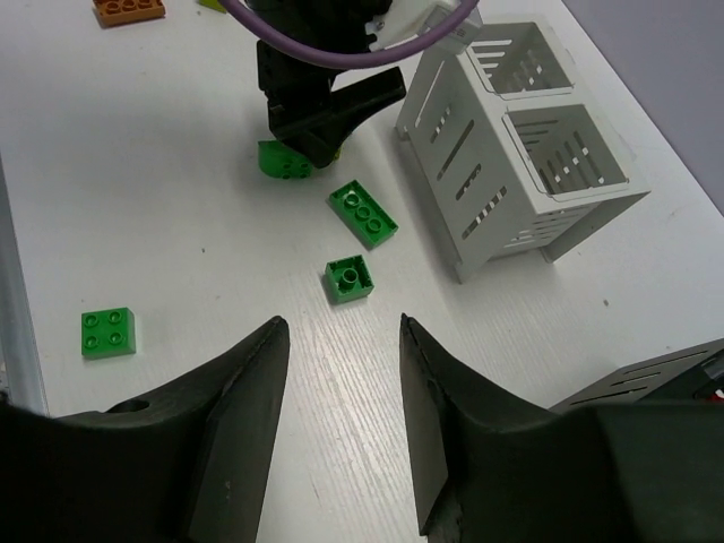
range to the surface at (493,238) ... 34.9 centimeters
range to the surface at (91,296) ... 34.7 centimeters
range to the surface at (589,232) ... 38.8 centimeters
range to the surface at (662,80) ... 53.1 centimeters
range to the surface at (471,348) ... 39.1 centimeters
